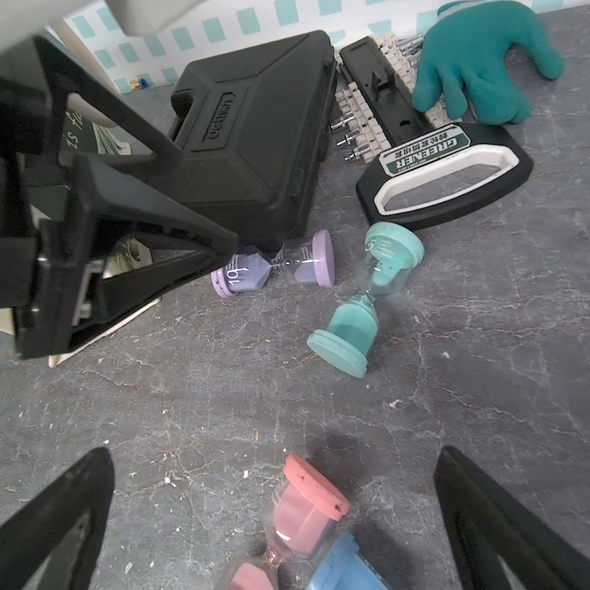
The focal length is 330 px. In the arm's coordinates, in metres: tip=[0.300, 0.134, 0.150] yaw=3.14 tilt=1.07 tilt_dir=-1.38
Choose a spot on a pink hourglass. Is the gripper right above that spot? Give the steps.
Pink hourglass: pixel (301, 516)
Spot straight below the gripper: (345, 495)
Error right in the picture ≈ -0.024 m
Error up in the picture ≈ -0.010 m
Picture right, in the arm's axes = (cos(yaw), sin(yaw)) = (cos(3.14), sin(3.14)) = (-1.000, 0.002)
Picture up, in the arm's axes = (-sin(yaw), cos(yaw)) = (-0.002, -1.000)
Move = error right × picture right + error up × picture up = -0.024 × (-1.000, 0.002) + (-0.010) × (-0.002, -1.000) = (0.024, 0.010) m
Target = tip + move = (0.300, 0.134) + (0.024, 0.010) = (0.324, 0.144) m
Distance to move = √(0.024² + 0.010²) = 0.026 m
Lined up (within 0.02 m)? 0.026 ≥ 0.02, so no
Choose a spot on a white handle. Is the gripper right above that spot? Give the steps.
White handle: pixel (445, 174)
Spot straight below the gripper: (345, 495)
Error right in the picture ≈ 0.108 m
Error up in the picture ≈ 0.219 m
Picture right, in the arm's axes = (cos(yaw), sin(yaw)) = (cos(3.14), sin(3.14)) = (-1.000, 0.002)
Picture up, in the arm's axes = (-sin(yaw), cos(yaw)) = (-0.002, -1.000)
Move = error right × picture right + error up × picture up = 0.108 × (-1.000, 0.002) + 0.219 × (-0.002, -1.000) = (-0.108, -0.219) m
Target = tip + move = (0.300, 0.134) + (-0.108, -0.219) = (0.192, -0.085) m
Distance to move = √((-0.108)² + (-0.219)²) = 0.244 m
Lined up (within 0.02 m)? 0.244 ≥ 0.02, so no
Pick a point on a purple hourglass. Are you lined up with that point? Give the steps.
Purple hourglass: pixel (276, 265)
Spot straight below the gripper: (345, 495)
Error right in the picture ≈ -0.048 m
Error up in the picture ≈ 0.175 m
Picture right, in the arm's axes = (cos(yaw), sin(yaw)) = (cos(3.14), sin(3.14)) = (-1.000, 0.002)
Picture up, in the arm's axes = (-sin(yaw), cos(yaw)) = (-0.002, -1.000)
Move = error right × picture right + error up × picture up = -0.048 × (-1.000, 0.002) + 0.175 × (-0.002, -1.000) = (0.048, -0.175) m
Target = tip + move = (0.300, 0.134) + (0.048, -0.175) = (0.348, -0.041) m
Distance to move = √(0.048² + (-0.175)²) = 0.181 m
Lined up (within 0.02 m)? 0.181 ≥ 0.02, so no
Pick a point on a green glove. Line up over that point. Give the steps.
Green glove: pixel (481, 60)
Spot straight below the gripper: (345, 495)
Error right in the picture ≈ 0.165 m
Error up in the picture ≈ 0.329 m
Picture right, in the arm's axes = (cos(yaw), sin(yaw)) = (cos(3.14), sin(3.14)) = (-1.000, 0.002)
Picture up, in the arm's axes = (-sin(yaw), cos(yaw)) = (-0.002, -1.000)
Move = error right × picture right + error up × picture up = 0.165 × (-1.000, 0.002) + 0.329 × (-0.002, -1.000) = (-0.166, -0.329) m
Target = tip + move = (0.300, 0.134) + (-0.166, -0.329) = (0.134, -0.195) m
Distance to move = √((-0.166)² + (-0.329)²) = 0.369 m
Lined up before moving (within 0.02 m)? 0.369 ≥ 0.02, so no
